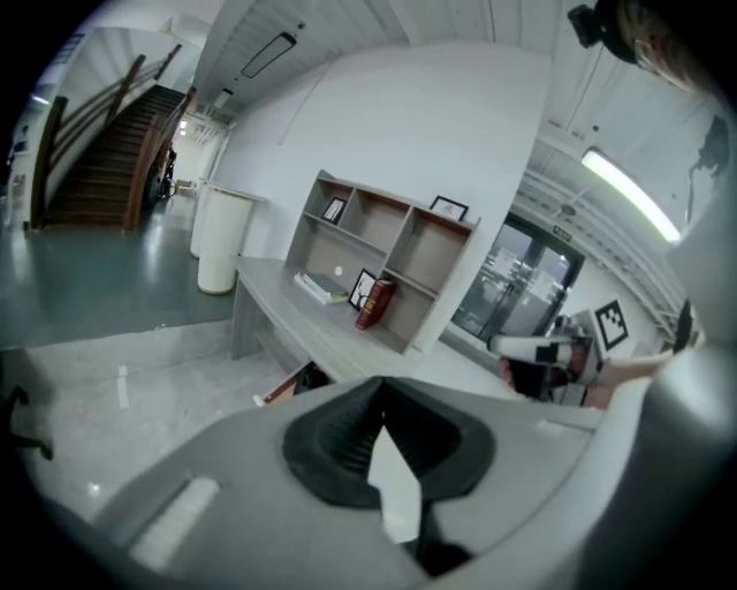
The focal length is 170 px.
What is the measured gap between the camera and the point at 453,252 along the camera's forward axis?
0.706 m

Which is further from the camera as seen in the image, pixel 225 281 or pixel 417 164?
pixel 225 281

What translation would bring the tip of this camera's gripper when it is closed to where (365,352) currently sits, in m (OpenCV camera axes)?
(-0.039, 0.162, 0.504)

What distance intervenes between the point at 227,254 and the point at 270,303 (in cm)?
86.2

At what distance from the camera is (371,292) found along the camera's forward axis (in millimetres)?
713

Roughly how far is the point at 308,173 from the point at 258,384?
1.558 metres

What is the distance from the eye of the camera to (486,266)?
2944mm

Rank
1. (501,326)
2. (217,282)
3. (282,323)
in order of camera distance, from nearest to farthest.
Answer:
(282,323) < (217,282) < (501,326)

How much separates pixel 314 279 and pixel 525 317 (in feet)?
11.991

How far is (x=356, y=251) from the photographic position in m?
0.944

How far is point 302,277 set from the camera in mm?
913

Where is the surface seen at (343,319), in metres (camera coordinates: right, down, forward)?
(-0.136, 0.120, 0.763)

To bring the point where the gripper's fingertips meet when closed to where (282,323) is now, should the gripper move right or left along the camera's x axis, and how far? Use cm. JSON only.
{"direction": "left", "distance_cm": 32.1}

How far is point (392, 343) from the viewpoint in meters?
0.750

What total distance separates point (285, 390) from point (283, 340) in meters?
0.590

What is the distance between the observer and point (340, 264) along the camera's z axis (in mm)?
999

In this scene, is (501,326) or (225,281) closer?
(225,281)

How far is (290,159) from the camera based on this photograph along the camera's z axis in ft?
4.096

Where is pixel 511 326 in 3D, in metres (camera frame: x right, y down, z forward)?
(2.627, 0.644, 2.779)

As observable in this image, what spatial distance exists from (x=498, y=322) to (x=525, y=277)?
3.286 ft

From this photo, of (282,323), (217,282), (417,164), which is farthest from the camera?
(217,282)

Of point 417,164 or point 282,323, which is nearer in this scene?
point 282,323

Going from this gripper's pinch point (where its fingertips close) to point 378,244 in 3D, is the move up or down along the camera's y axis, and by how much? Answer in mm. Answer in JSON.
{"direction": "up", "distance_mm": 304}

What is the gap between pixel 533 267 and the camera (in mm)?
2540

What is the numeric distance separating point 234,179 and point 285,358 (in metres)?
2.740

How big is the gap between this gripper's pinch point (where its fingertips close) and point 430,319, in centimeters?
72.2

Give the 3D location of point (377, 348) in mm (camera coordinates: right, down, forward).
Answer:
(12, 219, 665)
